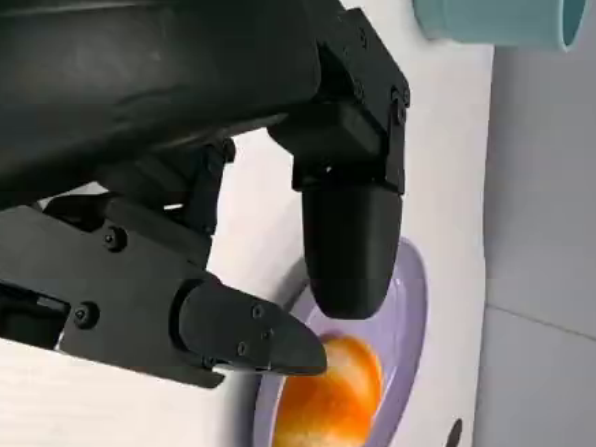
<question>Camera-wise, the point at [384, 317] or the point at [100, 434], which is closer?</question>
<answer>The point at [100, 434]</answer>
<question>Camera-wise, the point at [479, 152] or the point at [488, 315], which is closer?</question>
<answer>The point at [479, 152]</answer>
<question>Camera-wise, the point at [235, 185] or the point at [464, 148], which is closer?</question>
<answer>The point at [235, 185]</answer>
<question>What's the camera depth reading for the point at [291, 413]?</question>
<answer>27.6 centimeters</answer>
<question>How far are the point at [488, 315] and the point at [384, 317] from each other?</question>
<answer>27.0 centimeters</answer>
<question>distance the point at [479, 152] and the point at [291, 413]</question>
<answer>31.0 centimeters</answer>
